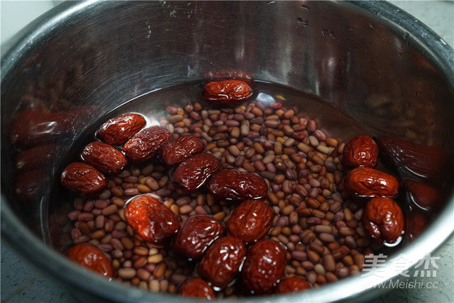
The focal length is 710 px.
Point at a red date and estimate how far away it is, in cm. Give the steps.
Position in the image: (237, 185)
Opposite edges: (208, 182), (267, 188)
Span in the image = sqrt((267 - 208)^2 + (188 - 182)^2) = 59 px
Real span ≈ 3.5 cm
Distance from the camera = focal length * real span / span in the image = 710 * 3.5 / 59 = 42.1 cm
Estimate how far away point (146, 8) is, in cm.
46.6
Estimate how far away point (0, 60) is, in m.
0.385
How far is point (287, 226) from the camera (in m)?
0.412
